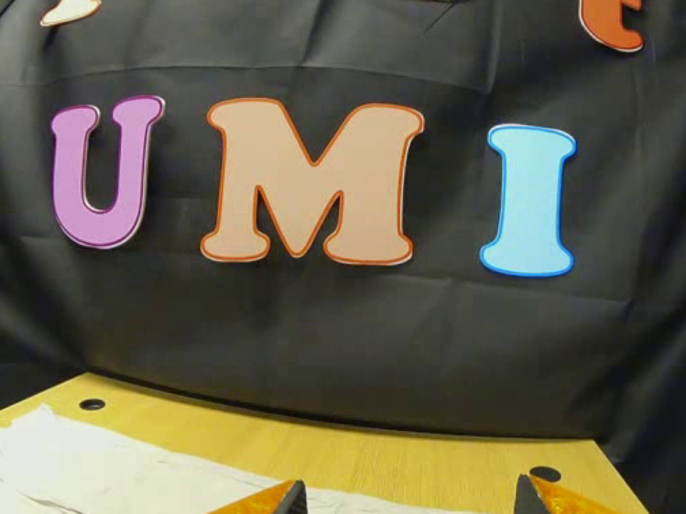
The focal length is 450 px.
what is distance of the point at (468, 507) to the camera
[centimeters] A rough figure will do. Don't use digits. Forty-six centimetres
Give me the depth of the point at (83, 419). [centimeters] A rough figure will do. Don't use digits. Sixty-one centimetres
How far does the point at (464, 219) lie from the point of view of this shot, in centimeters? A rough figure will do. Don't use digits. Sixty-five centimetres
